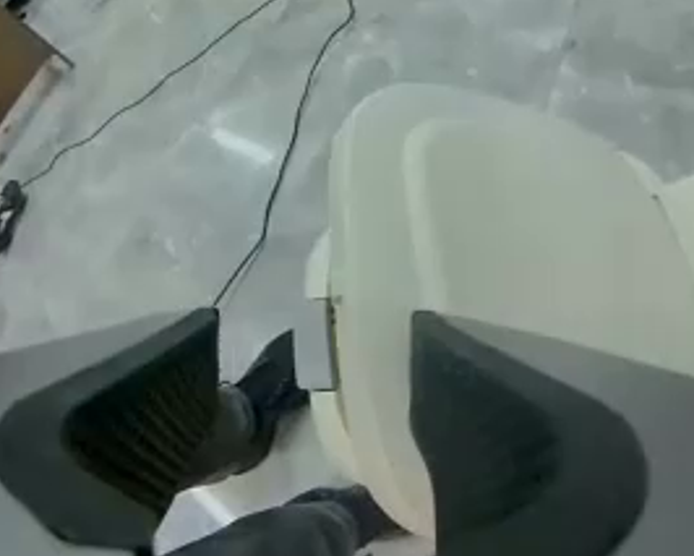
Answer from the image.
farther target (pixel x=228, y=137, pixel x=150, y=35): Pixel x=150, y=35.
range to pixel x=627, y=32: 60 cm.
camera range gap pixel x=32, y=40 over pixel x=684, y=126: 65 cm.
